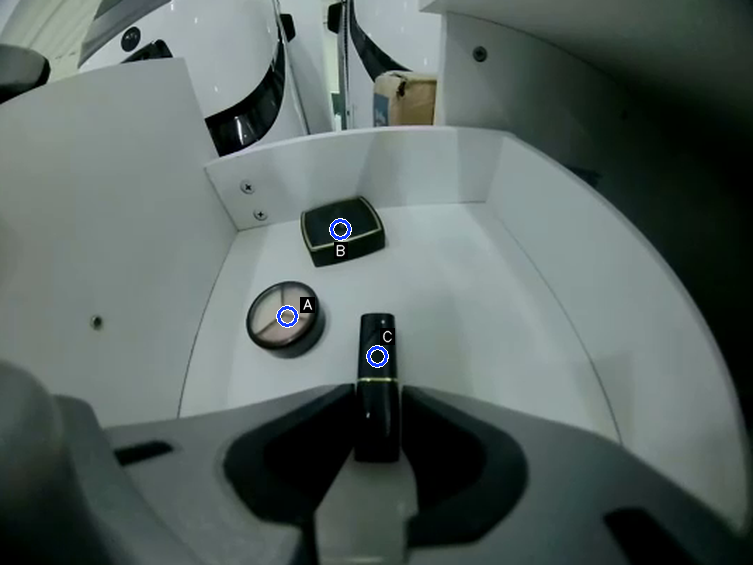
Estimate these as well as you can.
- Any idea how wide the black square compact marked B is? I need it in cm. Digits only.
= 6.3
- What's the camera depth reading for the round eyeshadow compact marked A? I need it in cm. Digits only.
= 12.5
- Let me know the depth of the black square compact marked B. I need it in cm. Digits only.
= 16.7
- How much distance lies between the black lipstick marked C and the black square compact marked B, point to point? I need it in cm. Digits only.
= 10.3
